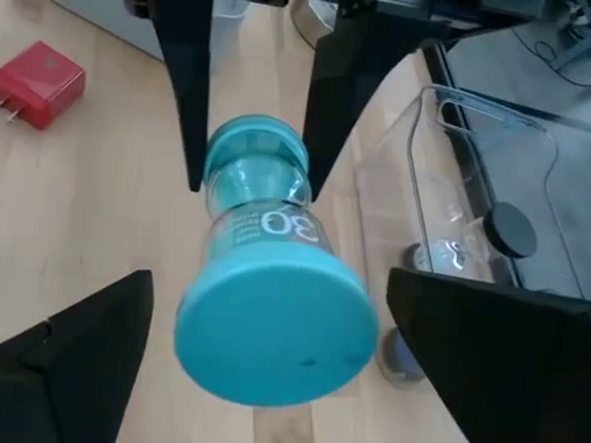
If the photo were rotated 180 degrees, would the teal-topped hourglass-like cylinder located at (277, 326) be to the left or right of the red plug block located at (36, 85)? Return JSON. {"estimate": "left"}
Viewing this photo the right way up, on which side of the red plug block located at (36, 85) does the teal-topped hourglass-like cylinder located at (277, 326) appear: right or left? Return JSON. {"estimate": "right"}
